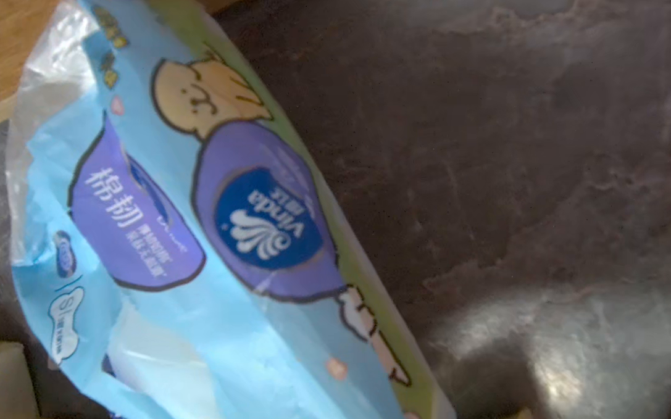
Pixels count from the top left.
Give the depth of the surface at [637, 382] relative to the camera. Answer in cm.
about 11.6 cm
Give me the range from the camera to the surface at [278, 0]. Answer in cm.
about 14.8 cm
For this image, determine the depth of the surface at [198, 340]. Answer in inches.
about 3.8 in
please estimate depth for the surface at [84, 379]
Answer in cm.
about 13.0 cm
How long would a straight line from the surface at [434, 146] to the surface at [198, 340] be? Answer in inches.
about 3.4 in
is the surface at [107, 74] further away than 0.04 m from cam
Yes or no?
yes
